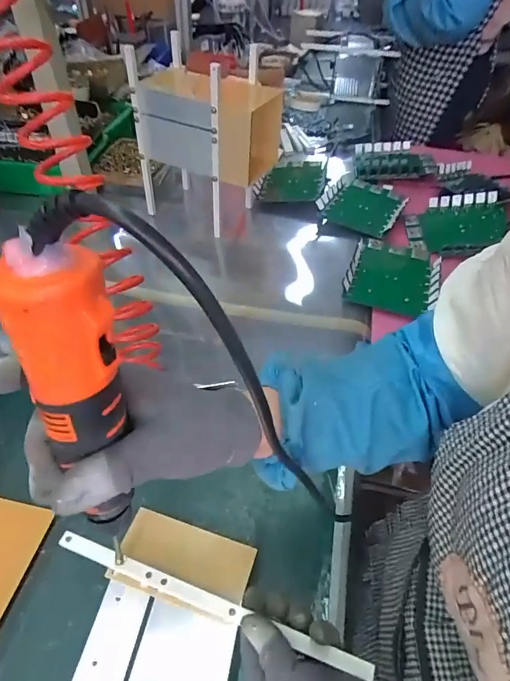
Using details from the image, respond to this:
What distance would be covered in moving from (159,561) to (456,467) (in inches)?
10.79

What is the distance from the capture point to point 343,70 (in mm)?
1380

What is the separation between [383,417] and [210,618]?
226mm

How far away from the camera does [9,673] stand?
1.229 feet

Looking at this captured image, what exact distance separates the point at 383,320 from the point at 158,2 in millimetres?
1465

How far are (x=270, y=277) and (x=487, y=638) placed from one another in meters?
0.613

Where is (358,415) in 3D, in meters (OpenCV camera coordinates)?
(0.076, 0.055, 0.309)

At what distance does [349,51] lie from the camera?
1.322 metres

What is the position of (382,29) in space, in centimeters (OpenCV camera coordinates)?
(39.0, -95.1, 128.2)

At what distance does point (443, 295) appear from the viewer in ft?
1.090

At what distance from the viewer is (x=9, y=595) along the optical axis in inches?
15.90

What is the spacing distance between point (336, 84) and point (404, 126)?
10.68 inches

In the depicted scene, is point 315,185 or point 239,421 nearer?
point 239,421

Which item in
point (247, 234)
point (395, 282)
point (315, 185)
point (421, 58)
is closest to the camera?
point (395, 282)

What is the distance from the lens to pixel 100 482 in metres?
0.207

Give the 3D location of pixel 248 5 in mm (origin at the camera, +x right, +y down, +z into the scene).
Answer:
(-28, -1438, 1801)

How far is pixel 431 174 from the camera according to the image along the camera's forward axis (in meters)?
0.953

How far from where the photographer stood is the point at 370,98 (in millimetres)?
1370

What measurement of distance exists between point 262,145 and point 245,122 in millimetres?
85

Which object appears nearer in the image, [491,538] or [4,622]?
[491,538]

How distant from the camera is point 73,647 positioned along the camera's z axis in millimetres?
388

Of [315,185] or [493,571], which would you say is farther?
[315,185]

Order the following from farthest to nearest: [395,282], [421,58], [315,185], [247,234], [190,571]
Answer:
[421,58]
[315,185]
[247,234]
[395,282]
[190,571]
